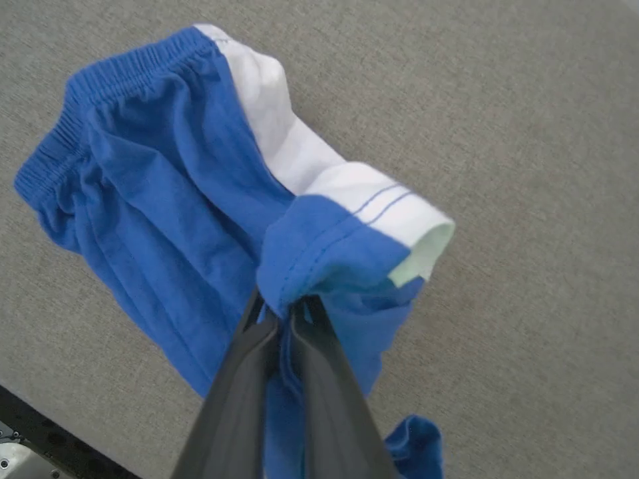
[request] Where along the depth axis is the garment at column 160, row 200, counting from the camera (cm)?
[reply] Estimated at 14.5 centimeters.
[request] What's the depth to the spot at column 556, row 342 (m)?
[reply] 0.212 meters, roughly.
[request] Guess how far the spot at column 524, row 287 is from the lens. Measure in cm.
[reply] It's 21.0 centimeters away.
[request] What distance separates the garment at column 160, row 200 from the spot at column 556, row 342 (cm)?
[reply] Around 24.1 centimeters.
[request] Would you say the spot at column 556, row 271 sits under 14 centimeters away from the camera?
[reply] no
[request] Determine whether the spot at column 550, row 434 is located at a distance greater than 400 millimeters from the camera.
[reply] no
